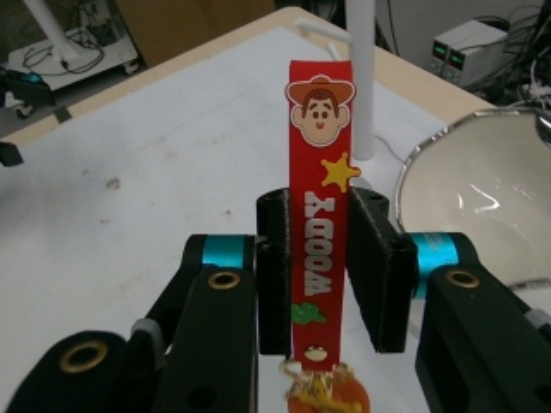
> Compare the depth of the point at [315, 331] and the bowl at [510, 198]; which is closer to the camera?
The point at [315, 331].
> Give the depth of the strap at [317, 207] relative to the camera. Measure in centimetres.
10 centimeters.
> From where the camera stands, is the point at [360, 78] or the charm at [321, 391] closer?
The charm at [321, 391].
